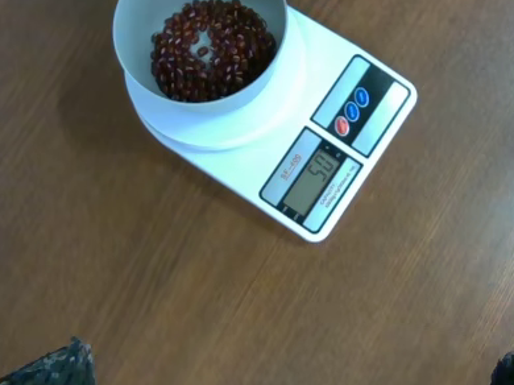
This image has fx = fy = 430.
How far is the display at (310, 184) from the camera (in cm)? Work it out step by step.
Real size ≈ 5.1 cm
Opposite edges: (294, 209), (330, 155)
Size in pixels = sqrt((330 - 294)^2 + (209 - 155)^2) = 65 px
Distance from the camera = focal length * real size / size in pixels = 430 * 5.1 / 65 = 33.7 cm
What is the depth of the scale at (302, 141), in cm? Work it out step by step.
Real size ≈ 15.3 cm
Opposite edges: (212, 177), (315, 23)
Size in pixels = sqrt((315 - 212)^2 + (177 - 23)^2) = 185 px
Distance from the camera = focal length * real size / size in pixels = 430 * 15.3 / 185 = 35.6 cm
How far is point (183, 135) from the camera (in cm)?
32.4
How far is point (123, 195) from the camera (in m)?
0.36
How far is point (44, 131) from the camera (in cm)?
37.5
